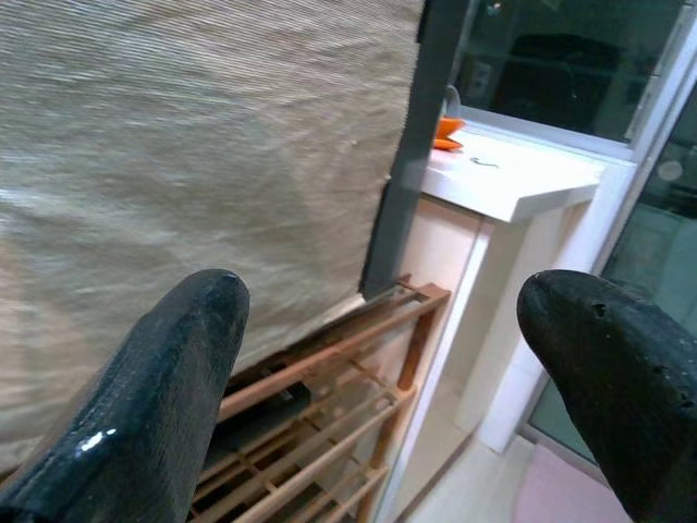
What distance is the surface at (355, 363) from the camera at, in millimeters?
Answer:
About 735 mm
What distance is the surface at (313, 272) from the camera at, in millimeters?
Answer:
About 373 mm
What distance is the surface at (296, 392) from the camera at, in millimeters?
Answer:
About 589 mm
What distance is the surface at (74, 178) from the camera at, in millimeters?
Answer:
About 206 mm
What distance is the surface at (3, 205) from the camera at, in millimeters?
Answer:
About 194 mm
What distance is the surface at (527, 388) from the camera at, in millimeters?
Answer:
About 1078 mm
